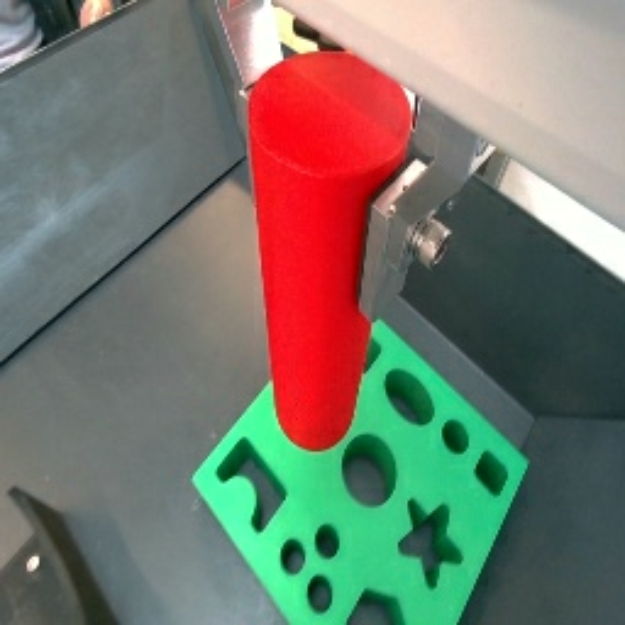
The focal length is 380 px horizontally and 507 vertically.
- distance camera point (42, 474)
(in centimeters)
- 40.2 cm
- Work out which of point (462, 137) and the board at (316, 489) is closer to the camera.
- point (462, 137)
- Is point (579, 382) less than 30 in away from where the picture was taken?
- yes
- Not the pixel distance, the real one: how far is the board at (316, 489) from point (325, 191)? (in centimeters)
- 28.4 cm
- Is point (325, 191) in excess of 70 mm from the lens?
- yes
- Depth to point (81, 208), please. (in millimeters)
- 495 mm
